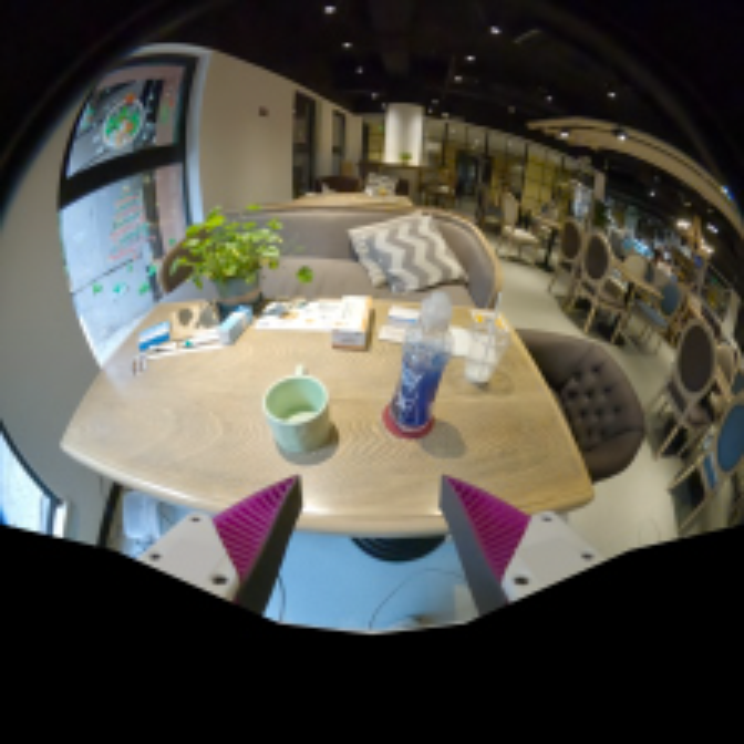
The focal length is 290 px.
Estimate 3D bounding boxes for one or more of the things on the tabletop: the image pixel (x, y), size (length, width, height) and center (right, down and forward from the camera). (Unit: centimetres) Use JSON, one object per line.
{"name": "light green mug", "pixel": [297, 406], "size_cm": [10.9, 10.3, 7.9], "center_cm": [-11.7, 6.8, 44.5]}

